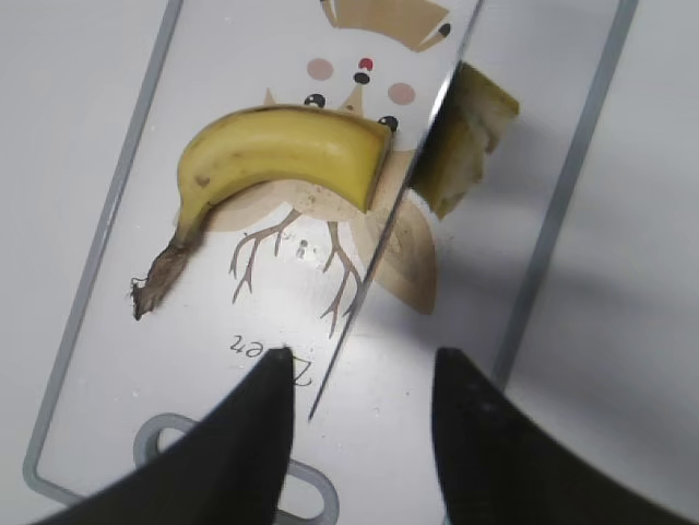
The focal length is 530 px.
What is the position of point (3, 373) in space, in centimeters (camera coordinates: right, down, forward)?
(-19.0, 7.0, 29.4)

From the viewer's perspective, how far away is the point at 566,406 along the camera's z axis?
0.262m

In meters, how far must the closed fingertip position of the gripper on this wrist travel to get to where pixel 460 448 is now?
0.031

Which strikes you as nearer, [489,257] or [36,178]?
[489,257]

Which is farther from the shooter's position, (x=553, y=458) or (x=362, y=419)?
(x=362, y=419)

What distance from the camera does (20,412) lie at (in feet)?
0.959

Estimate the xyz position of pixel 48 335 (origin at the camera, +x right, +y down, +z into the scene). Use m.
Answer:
(-0.163, 0.048, 0.289)

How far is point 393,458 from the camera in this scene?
267 mm

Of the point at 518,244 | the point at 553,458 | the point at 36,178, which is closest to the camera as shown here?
the point at 553,458

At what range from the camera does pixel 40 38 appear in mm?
288

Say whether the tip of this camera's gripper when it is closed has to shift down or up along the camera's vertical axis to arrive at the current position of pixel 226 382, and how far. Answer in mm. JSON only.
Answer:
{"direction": "down", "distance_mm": 38}

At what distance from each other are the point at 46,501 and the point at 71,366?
7.7cm

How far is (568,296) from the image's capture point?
0.857 ft

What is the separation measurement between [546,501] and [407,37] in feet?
0.774

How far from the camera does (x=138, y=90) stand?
0.917 ft

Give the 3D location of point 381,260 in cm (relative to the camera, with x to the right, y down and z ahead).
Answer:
(1.4, 0.8, 26.5)

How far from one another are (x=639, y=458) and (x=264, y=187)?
0.224 m

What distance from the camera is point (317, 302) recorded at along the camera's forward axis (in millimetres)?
269

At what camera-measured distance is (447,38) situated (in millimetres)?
260

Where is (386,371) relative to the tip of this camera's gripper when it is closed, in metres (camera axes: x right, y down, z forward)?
(0.014, 0.030, 0.146)

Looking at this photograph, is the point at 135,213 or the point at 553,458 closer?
the point at 553,458

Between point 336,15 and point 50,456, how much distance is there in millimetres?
272

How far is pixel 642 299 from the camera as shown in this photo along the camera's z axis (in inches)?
10.14

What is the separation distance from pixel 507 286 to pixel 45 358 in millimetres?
244

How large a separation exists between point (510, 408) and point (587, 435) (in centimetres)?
20.1

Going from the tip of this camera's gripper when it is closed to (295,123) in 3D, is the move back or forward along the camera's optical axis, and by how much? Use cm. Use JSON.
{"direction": "forward", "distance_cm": 11.7}

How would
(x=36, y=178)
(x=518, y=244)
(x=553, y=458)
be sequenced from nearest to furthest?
(x=553, y=458)
(x=518, y=244)
(x=36, y=178)
